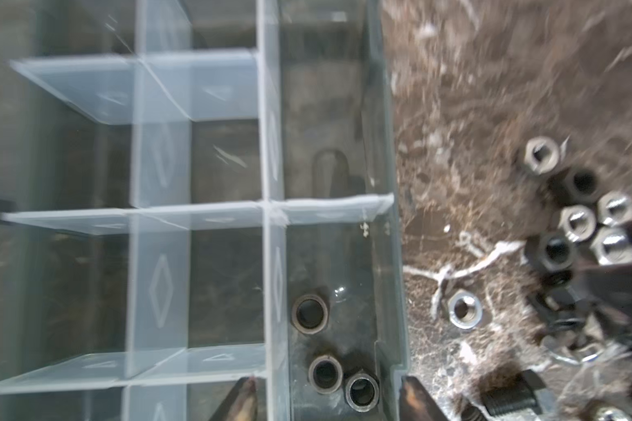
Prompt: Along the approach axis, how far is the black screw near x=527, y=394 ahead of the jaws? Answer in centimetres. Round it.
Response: 4 centimetres

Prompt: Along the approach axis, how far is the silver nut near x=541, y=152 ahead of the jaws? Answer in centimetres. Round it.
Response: 13 centimetres

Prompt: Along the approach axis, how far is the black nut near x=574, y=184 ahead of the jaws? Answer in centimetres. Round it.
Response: 12 centimetres

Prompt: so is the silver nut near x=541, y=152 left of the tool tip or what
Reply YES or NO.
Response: NO

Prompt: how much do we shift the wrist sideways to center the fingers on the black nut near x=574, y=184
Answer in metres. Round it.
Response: right by 0.17 metres

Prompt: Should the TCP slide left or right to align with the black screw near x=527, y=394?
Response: right

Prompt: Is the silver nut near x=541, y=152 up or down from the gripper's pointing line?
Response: up

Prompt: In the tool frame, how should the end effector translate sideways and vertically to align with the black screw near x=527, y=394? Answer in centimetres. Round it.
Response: right by 12 centimetres, then down by 6 centimetres

